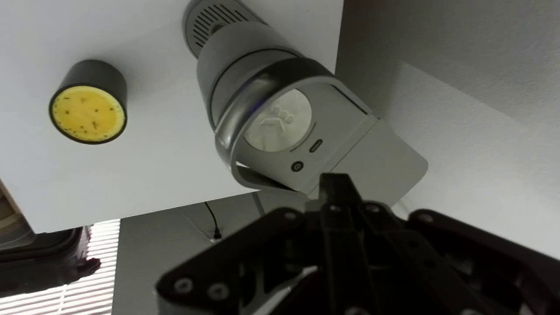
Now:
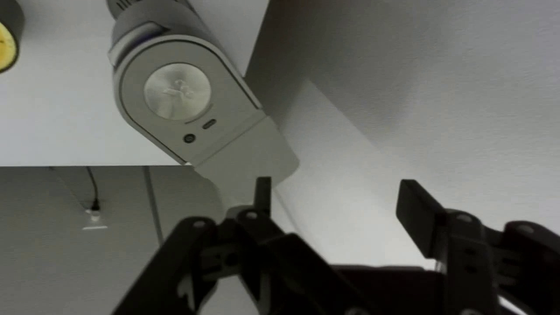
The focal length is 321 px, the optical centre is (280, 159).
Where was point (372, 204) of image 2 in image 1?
[532, 196]
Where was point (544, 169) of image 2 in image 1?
out of view
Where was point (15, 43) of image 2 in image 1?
[122, 108]
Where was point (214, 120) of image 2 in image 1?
[320, 140]
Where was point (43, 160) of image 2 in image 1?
[166, 206]
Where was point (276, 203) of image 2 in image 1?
[395, 208]
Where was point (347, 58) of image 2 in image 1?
[452, 24]
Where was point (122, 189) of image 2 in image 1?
[237, 216]
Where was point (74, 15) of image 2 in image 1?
[164, 66]
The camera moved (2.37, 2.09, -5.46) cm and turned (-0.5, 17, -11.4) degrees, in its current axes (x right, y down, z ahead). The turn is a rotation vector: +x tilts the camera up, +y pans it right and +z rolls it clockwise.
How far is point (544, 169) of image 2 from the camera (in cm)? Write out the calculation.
In image 1: out of view, so can't triangulate
Depth ≈ 39.6 cm
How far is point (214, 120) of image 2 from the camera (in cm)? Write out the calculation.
In image 1: (320, 140)
Lens distortion: small
Without the rotation = (320, 140) rotated by (0.5, -17, 11.4) degrees = (228, 136)
Disparity in y = 136 - 120 = 16 px
Pixels from centre = 136 - 159 = -23 px
Depth = (focal length * move down - pixels from centre * move ahead) / disparity = (321 * 2.09 - (-23) * (-5.46)) / 16 = (670.89 - 125.58) / 16 = 545.31 / 16 = 34.1 cm
